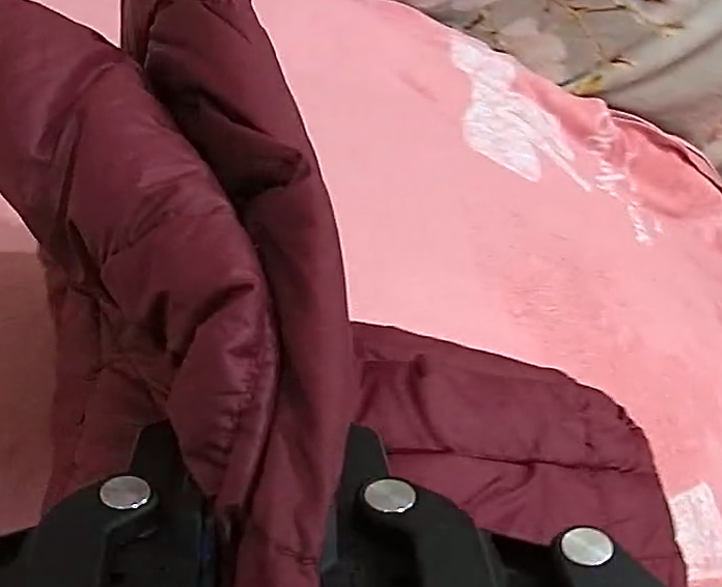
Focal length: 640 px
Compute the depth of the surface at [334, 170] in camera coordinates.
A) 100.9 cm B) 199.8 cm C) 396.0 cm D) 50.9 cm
D) 50.9 cm
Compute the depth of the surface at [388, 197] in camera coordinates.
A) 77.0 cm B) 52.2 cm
B) 52.2 cm
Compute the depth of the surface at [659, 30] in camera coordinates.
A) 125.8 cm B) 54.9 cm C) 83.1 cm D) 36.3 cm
C) 83.1 cm
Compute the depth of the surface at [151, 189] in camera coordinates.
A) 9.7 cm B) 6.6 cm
A) 9.7 cm
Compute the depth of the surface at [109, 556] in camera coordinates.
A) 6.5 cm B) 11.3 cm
A) 6.5 cm
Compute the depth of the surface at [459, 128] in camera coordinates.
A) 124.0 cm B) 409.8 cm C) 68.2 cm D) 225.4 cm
C) 68.2 cm
